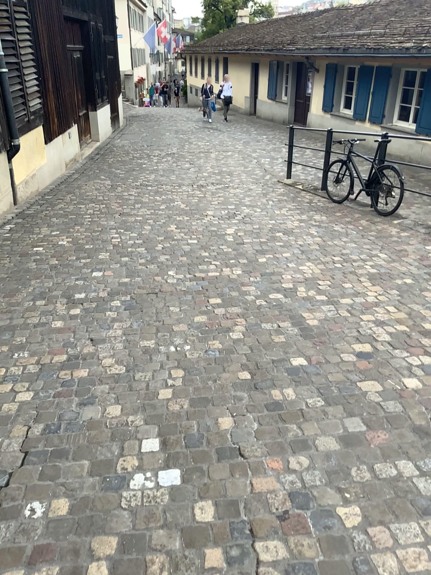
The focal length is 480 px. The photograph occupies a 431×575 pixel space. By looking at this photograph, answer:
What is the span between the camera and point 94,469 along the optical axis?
197 centimetres

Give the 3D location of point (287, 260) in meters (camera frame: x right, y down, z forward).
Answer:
(0.68, -0.19, 4.42)

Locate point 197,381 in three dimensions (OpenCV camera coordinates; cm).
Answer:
(-9, 55, 260)

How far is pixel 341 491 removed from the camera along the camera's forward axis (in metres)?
1.82

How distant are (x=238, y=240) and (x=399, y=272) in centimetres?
162

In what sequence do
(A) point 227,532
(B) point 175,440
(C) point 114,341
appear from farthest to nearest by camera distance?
(C) point 114,341
(B) point 175,440
(A) point 227,532

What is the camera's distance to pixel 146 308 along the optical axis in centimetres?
356

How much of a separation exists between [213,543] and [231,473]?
0.33 m

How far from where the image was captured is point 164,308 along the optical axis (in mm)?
3551

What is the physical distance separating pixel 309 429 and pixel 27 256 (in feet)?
11.6

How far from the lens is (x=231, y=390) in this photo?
2.51 metres

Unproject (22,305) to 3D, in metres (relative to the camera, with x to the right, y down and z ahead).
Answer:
(-1.46, 0.18, 3.61)

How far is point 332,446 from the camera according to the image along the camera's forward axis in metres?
2.06

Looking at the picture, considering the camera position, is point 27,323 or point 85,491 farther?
point 27,323

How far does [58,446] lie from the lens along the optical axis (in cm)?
210

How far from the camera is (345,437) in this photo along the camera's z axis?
212 centimetres

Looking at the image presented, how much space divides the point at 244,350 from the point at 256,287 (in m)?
1.02

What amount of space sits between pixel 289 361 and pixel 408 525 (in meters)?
1.20

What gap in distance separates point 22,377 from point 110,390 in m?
0.54

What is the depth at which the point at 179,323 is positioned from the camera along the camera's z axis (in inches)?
130

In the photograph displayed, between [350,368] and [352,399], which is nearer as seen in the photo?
[352,399]

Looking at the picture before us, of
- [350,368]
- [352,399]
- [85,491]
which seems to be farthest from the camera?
[350,368]

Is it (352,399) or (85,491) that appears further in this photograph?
(352,399)
